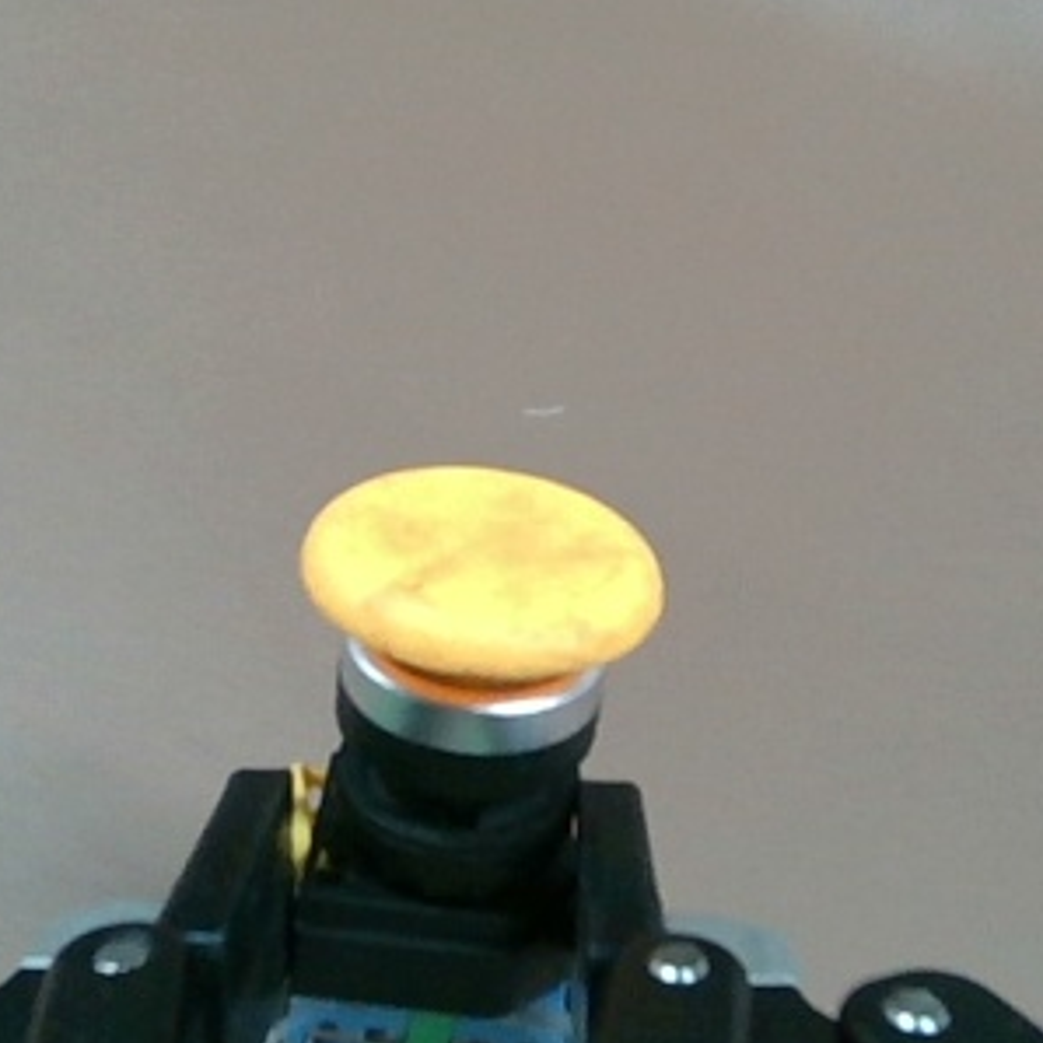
Input: How much is the width of the button in inches? Just the number.
Output: 1.5
Input: depth of the button
(Unit: inches) Just the number.
Output: 5.4
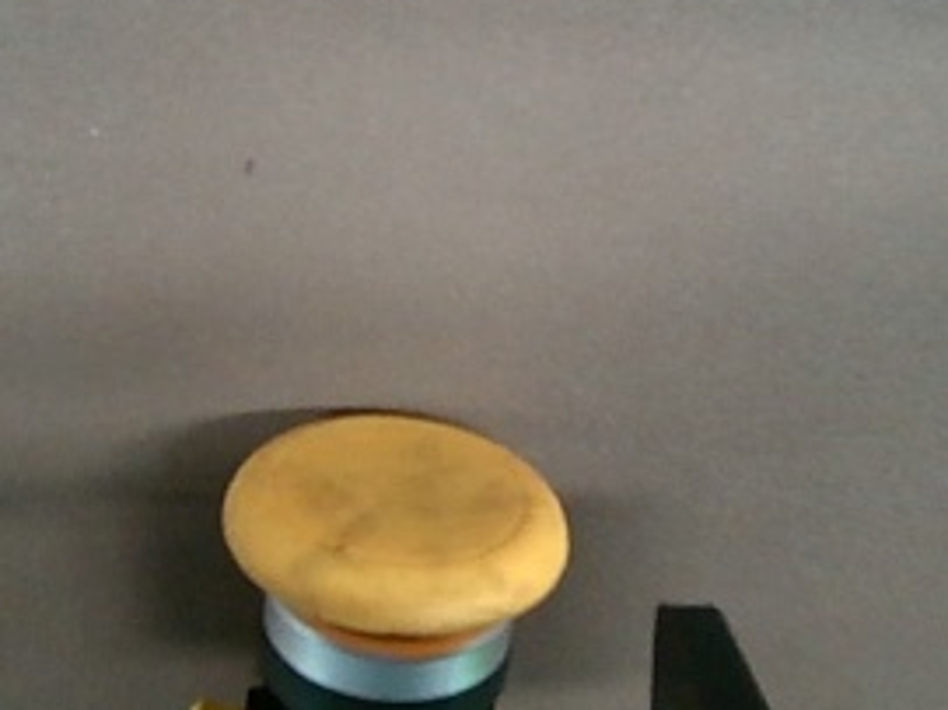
Input: depth of the button
(Unit: inches) Just the number.
Output: 5.8
